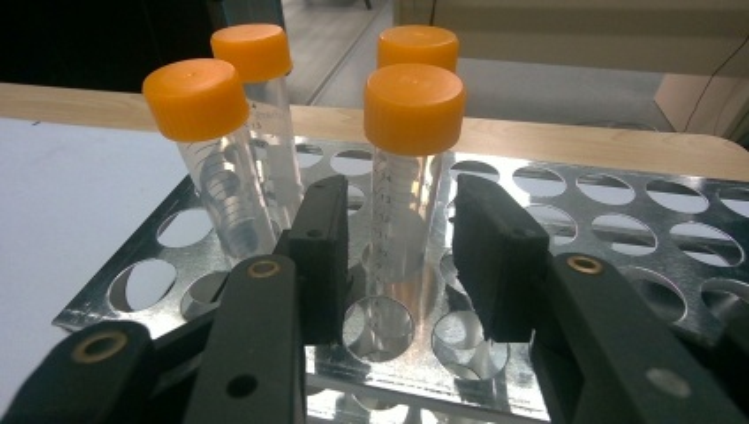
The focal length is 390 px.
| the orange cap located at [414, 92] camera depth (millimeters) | 66 |
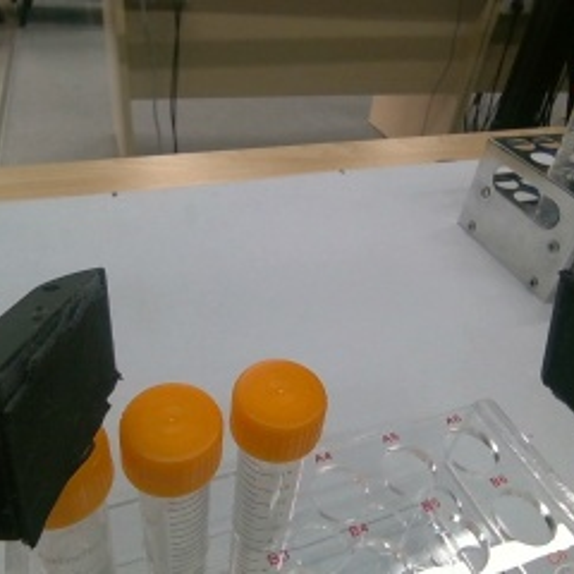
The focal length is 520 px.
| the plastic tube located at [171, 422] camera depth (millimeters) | 103 |
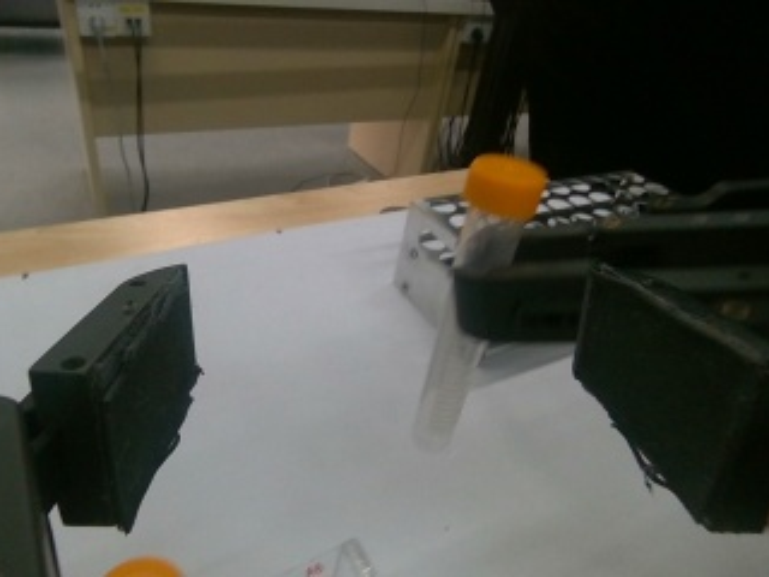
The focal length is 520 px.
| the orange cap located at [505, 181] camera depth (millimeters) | 141 |
